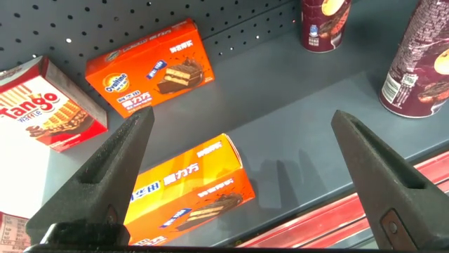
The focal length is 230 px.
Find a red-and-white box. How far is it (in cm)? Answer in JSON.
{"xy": [45, 105], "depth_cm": 33.3}
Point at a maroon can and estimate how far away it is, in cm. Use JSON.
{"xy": [325, 13], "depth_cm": 33.4}
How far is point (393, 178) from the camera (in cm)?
8.0
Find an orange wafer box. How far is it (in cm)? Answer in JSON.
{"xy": [195, 186], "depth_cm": 19.8}
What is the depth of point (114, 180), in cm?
8.2
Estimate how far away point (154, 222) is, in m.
0.214
